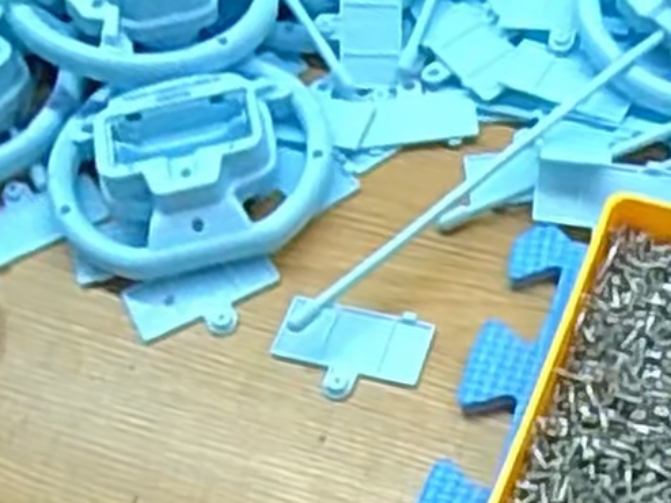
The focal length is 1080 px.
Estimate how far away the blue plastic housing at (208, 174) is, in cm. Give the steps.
Edge pixels: (49, 206), (332, 143)
Actual span ~ 10.9 cm
Apparent span = sqrt((332 - 49)**2 + (206 - 143)**2) = 290 px
Depth = focal length * actual span / apparent span = 1080 * 10.9 / 290 = 40.6 cm
